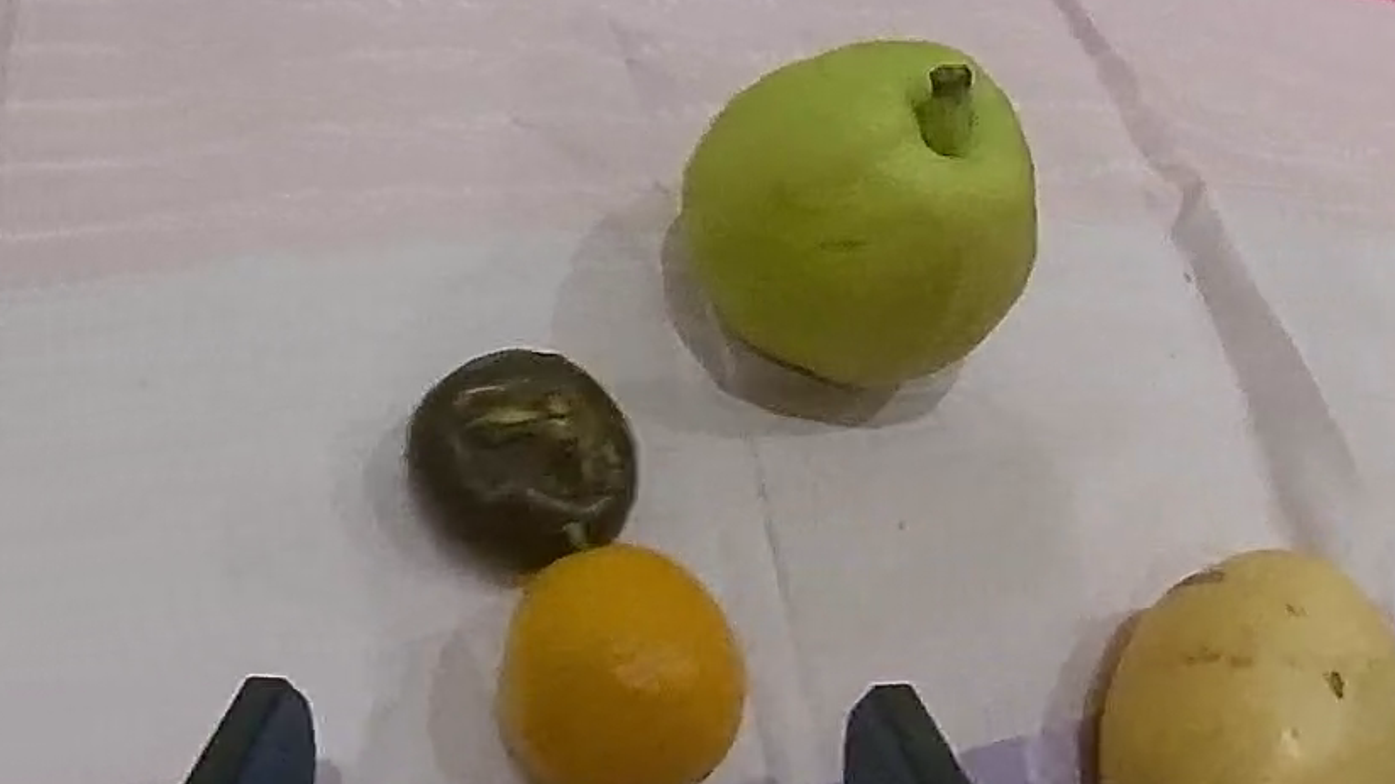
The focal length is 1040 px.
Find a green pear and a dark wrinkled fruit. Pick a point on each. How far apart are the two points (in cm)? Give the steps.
Green pear: pixel (855, 209), depth ≈ 15.4 cm
Dark wrinkled fruit: pixel (522, 451), depth ≈ 16.5 cm
Gap across the image ≈ 6.4 cm
Depth gap = 16.5 - 15.4 = 1.1 cm
Straight-line distance = sqrt(gap across the image^2 + depth gap^2) = sqrt(6.4^2 + 1.1^2) = 6.5 cm
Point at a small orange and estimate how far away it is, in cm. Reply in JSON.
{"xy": [618, 683], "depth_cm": 14.0}
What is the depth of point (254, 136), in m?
0.214
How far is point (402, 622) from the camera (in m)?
0.171
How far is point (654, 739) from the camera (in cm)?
14.0
